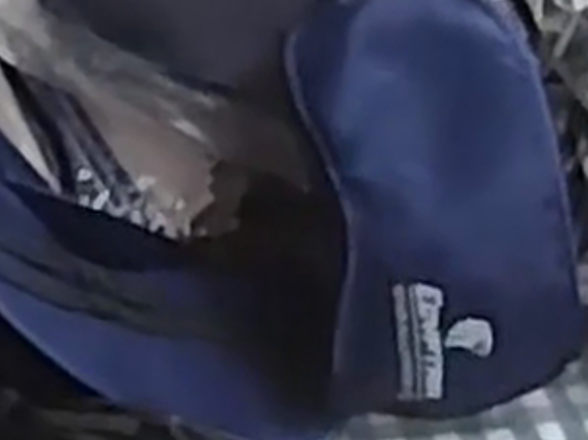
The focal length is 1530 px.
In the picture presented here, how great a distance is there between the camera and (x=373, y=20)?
1.788 feet

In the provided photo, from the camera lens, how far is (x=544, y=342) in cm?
55.1

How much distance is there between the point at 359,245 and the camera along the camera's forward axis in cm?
52.8

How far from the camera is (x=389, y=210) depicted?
1.718 ft

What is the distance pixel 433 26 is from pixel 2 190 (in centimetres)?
16.0

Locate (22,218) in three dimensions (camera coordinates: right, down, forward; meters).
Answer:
(-0.091, -0.001, 0.511)

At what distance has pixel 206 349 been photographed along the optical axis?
1.786ft

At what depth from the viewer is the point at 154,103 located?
572 millimetres

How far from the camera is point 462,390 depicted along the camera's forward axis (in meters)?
0.544

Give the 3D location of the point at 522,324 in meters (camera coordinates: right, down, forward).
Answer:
(0.079, 0.037, 0.544)

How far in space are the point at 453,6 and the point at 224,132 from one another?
0.095m

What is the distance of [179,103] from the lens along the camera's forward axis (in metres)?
0.572

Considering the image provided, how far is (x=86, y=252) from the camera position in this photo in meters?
0.530

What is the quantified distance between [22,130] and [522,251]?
0.662 ft

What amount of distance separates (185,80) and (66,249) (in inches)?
3.39

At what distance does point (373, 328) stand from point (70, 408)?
115 mm

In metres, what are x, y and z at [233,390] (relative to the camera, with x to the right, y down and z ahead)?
(-0.021, 0.061, 0.546)
